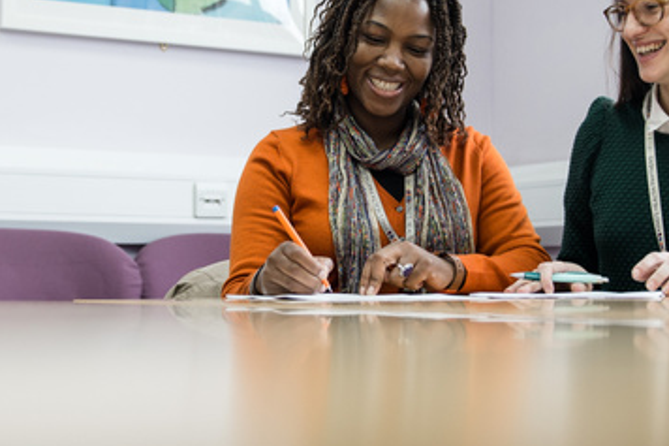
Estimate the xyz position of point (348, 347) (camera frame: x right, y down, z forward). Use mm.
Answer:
(3, 25, 211)

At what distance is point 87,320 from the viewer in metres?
0.38

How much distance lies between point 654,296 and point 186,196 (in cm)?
197

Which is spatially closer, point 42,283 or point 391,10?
point 391,10

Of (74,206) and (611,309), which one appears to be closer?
(611,309)

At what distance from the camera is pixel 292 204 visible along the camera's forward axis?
1.76 meters

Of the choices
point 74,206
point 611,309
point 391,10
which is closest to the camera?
point 611,309

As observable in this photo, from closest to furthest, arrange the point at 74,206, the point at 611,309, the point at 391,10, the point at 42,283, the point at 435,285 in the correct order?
the point at 611,309
the point at 435,285
the point at 391,10
the point at 42,283
the point at 74,206

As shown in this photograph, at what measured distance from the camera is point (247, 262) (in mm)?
1652

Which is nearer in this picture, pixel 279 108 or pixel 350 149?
pixel 350 149

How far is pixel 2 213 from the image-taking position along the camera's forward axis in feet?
8.87

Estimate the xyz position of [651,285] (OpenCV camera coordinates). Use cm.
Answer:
(39, 8, 129)

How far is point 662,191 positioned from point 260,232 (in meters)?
0.67

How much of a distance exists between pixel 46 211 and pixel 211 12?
2.55 feet

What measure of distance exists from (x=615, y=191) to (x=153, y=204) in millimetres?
1477

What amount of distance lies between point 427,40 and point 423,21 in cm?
4

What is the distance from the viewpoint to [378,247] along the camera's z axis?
1701 mm

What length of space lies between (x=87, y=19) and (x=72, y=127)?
1.01ft

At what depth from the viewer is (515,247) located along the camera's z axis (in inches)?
72.2

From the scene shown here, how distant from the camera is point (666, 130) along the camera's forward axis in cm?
176

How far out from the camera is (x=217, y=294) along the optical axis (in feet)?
5.73

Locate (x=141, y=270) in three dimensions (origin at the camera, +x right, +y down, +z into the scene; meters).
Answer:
(-0.48, 0.11, 2.55)

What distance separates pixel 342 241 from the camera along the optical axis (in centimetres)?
170
